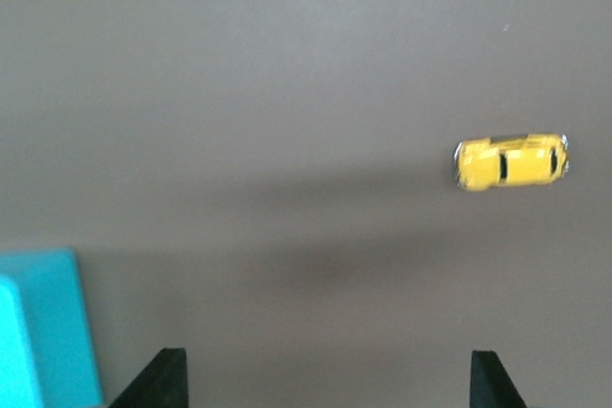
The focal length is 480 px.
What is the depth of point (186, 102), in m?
0.47
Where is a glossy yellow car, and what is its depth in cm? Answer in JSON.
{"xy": [527, 160], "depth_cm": 45.3}
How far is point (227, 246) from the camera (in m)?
0.50
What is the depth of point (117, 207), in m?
0.48
